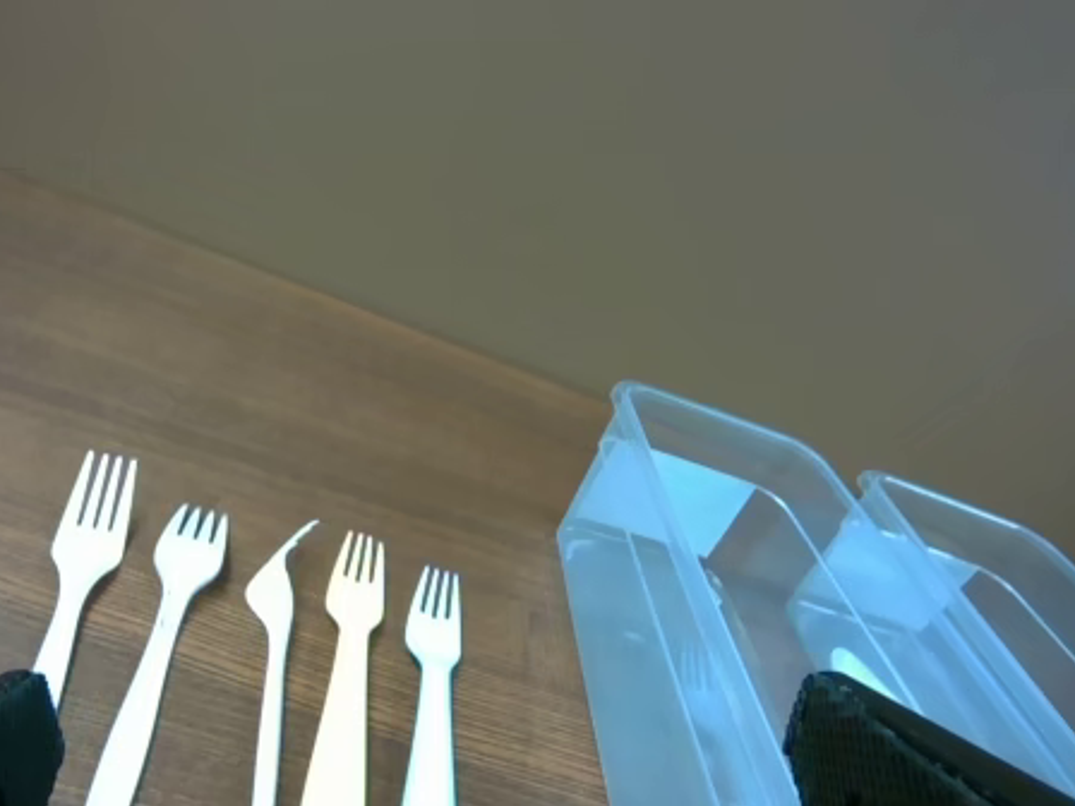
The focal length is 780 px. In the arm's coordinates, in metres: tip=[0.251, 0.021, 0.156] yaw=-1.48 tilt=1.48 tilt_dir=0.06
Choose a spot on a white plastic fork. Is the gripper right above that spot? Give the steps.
White plastic fork: pixel (97, 516)
Where the gripper would land: below the image
Error right in the image ≈ -0.090 m
Error up in the image ≈ 0.202 m
Image right, in the arm's axes = (cos(yaw), sin(yaw)) = (cos(-1.48), sin(-1.48)) = (0.091, -0.996)
Image up, in the arm's axes = (-sin(yaw), cos(yaw)) = (0.996, 0.091)
Move = error right × image right + error up × image up = -0.090 × (0.091, -0.996) + 0.202 × (0.996, 0.091) = (0.193, 0.108) m
New position = tip + move = (0.251, 0.021) + (0.193, 0.108) = (0.444, 0.129) m
Distance to move = √(0.193² + 0.108²) = 0.221 m
Lined up (within 0.02 m)? 0.221 ≥ 0.02, so no
